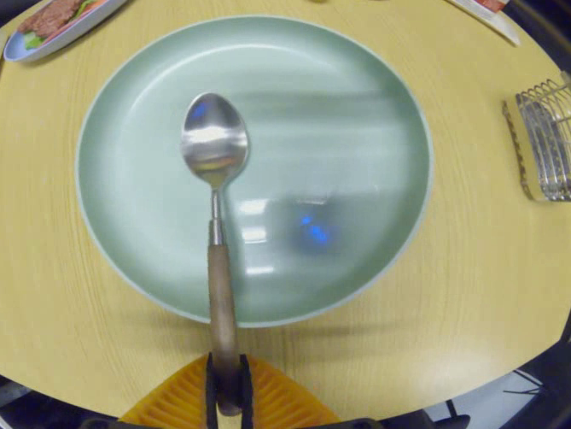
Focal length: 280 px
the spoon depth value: 13.5 centimetres
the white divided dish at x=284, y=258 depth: not in frame
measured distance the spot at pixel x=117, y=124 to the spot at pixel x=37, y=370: 27.1 centimetres
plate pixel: x=359, y=155
